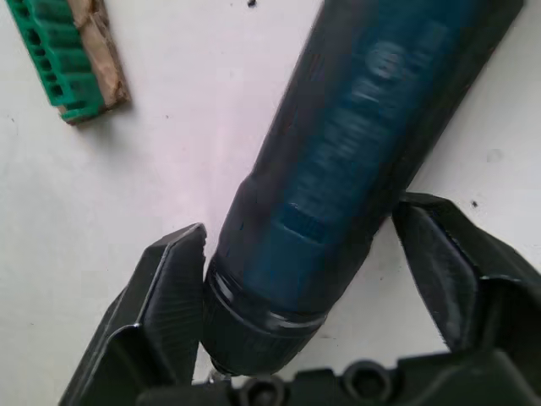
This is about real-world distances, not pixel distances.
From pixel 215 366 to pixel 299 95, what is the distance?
0.283ft

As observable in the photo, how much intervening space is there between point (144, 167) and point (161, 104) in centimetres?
2.4

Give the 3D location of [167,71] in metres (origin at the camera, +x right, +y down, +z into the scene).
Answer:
(-0.034, -0.043, 0.106)

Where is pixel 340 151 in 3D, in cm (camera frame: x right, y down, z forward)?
(1.4, -1.1, 6.9)

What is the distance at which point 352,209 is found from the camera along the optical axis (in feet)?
0.241

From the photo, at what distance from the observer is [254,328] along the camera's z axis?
0.289 ft

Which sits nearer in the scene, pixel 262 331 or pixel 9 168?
pixel 262 331

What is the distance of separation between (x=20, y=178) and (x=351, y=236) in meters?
0.135

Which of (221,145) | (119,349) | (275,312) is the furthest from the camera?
(221,145)

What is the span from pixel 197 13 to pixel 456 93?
0.249 ft

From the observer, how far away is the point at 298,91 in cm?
7.4

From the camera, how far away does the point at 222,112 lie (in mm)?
107

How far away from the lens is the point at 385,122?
0.067 metres

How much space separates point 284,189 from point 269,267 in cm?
2.0

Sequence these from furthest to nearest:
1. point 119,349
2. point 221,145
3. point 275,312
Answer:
1. point 221,145
2. point 275,312
3. point 119,349

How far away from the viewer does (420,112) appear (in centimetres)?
6.8

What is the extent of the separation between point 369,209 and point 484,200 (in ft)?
0.166

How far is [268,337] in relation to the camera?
0.291 feet

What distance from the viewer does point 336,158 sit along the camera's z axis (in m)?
0.070

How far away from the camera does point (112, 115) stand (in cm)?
11.6

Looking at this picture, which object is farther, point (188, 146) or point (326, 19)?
point (188, 146)

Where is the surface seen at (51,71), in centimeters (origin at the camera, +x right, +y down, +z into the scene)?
(-6.8, -4.1, 10.1)

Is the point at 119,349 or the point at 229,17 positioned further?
the point at 229,17
